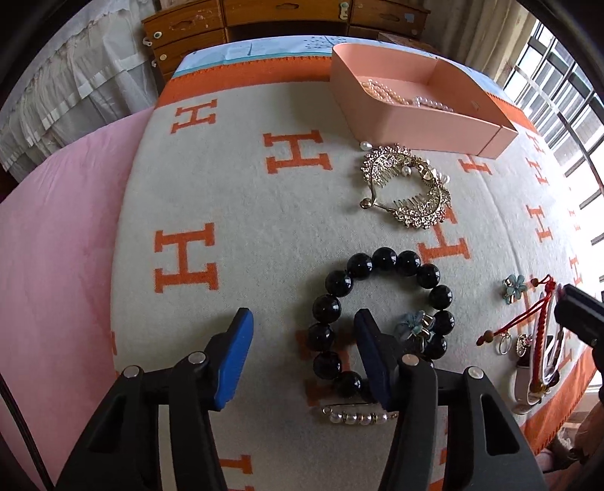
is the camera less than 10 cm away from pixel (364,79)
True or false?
False
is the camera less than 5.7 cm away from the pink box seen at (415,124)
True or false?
False
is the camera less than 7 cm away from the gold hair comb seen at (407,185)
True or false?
False
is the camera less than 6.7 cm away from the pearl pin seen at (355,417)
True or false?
False
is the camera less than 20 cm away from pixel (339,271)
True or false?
True
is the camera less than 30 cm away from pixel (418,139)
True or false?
True
